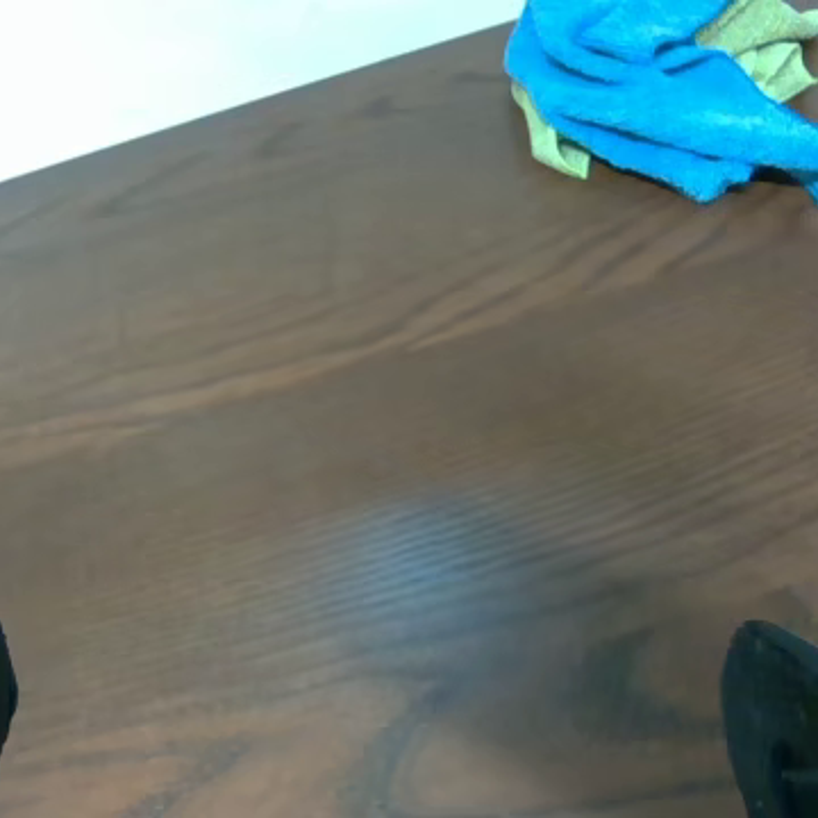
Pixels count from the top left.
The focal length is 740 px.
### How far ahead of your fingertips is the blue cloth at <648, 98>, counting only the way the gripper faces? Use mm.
393 mm

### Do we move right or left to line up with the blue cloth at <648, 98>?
right

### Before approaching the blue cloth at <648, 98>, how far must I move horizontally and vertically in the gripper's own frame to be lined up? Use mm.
167 mm right; 57 mm up

